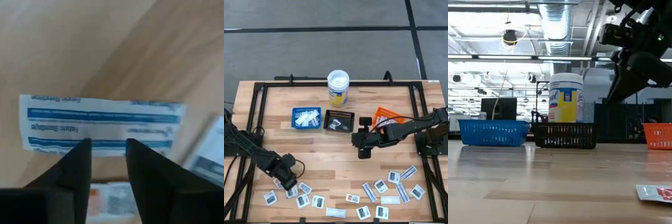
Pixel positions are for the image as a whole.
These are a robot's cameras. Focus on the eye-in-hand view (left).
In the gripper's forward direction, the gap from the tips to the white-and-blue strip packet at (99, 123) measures 11 millimeters.
